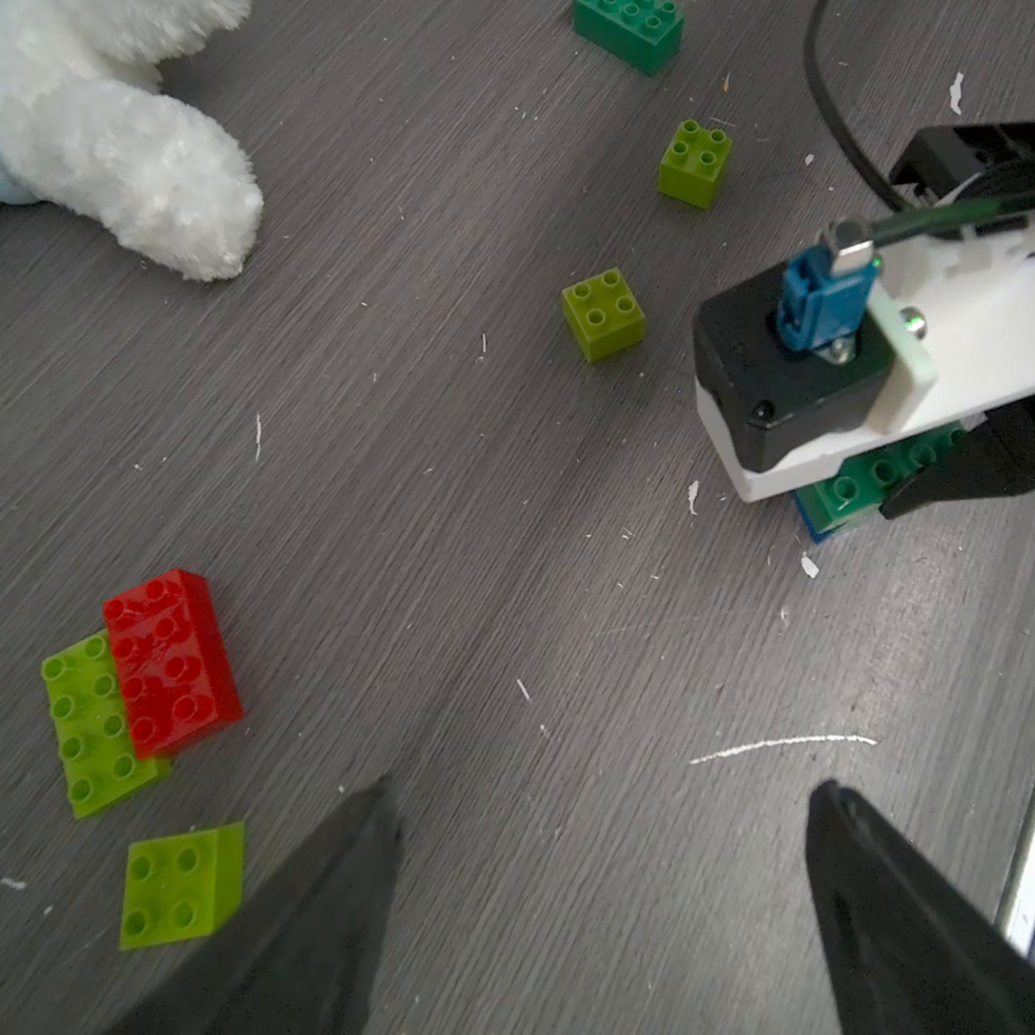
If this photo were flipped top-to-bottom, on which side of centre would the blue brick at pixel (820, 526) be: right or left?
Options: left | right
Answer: right
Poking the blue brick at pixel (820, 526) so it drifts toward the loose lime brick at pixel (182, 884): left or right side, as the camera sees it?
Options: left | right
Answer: right
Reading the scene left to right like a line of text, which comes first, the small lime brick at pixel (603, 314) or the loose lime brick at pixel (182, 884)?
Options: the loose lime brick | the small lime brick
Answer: the loose lime brick
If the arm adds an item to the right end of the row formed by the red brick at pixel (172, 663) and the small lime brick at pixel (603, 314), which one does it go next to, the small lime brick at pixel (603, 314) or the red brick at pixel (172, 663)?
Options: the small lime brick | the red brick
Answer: the small lime brick
